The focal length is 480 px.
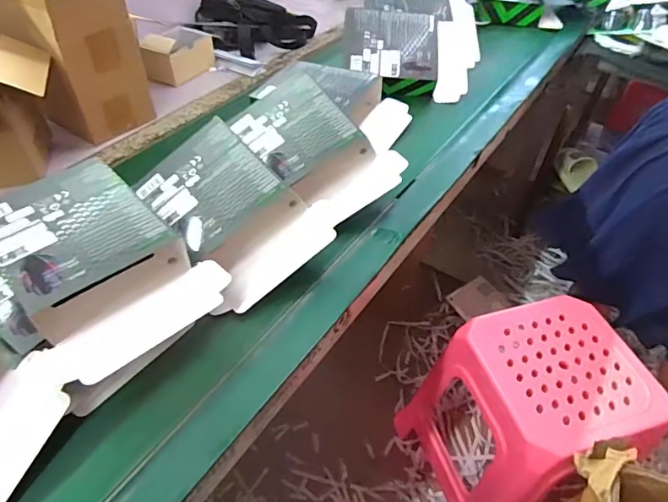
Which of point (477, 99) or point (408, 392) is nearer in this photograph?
point (477, 99)

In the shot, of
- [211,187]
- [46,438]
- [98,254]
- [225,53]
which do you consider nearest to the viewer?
[46,438]

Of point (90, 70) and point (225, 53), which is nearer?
point (90, 70)

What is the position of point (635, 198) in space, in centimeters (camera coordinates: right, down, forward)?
(56.3, -9.8, 89.9)

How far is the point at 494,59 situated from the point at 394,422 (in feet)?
3.085

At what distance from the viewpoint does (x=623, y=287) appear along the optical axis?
96.4 centimetres

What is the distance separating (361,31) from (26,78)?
1.965 ft

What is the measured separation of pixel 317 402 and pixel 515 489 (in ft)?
2.067

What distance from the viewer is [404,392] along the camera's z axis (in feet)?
4.398

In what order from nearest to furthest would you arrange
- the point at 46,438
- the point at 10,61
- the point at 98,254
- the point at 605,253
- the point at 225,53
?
the point at 46,438 → the point at 98,254 → the point at 10,61 → the point at 605,253 → the point at 225,53

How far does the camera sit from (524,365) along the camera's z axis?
0.875 m

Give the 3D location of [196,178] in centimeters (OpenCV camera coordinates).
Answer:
(-18.4, -9.6, 64.7)

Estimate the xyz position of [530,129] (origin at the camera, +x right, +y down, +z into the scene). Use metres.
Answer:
(0.640, -0.393, 1.575)

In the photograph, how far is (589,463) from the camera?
72.9cm

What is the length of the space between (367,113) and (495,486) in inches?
28.80

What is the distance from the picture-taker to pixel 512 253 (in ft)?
5.516

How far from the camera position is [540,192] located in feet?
5.262

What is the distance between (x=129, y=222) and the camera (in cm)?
52.5

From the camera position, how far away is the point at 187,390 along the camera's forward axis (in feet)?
1.661

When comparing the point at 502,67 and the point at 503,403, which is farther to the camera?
the point at 502,67

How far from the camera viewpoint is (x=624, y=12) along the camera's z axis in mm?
1303

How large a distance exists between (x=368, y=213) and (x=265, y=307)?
0.764 feet

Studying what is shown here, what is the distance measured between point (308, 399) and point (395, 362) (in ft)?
0.892
